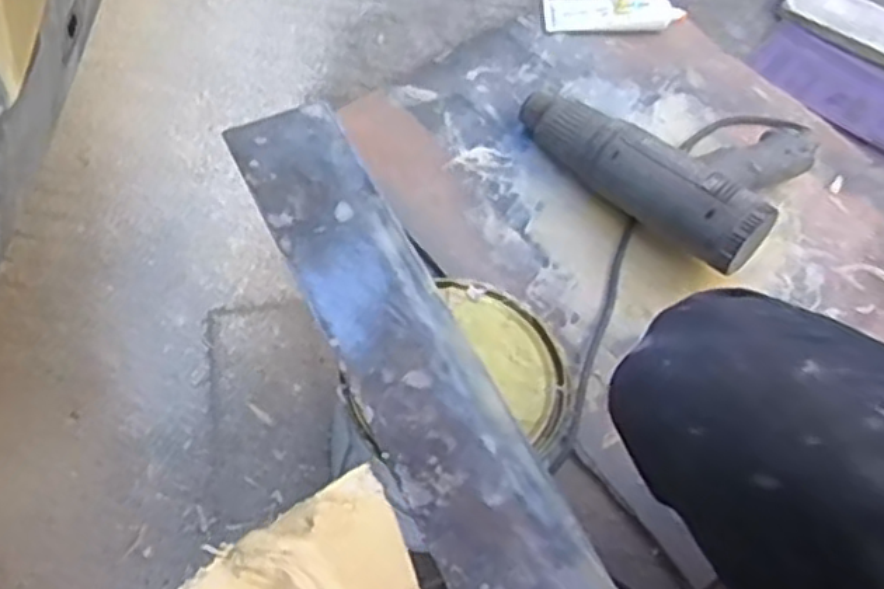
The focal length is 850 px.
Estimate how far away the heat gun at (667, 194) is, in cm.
81.6
